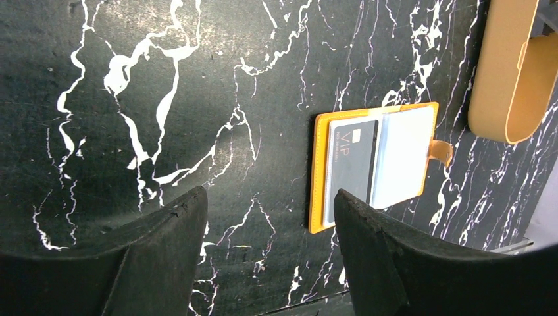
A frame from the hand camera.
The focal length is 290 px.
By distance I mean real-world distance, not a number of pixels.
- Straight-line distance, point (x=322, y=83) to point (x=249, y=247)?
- 13.9 cm
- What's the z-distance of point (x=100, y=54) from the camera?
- 14.1 cm
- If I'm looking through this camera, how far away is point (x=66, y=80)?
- 13.7 cm
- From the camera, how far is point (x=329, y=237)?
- 27.1 cm
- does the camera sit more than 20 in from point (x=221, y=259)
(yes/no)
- no
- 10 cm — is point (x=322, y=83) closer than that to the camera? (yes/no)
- no
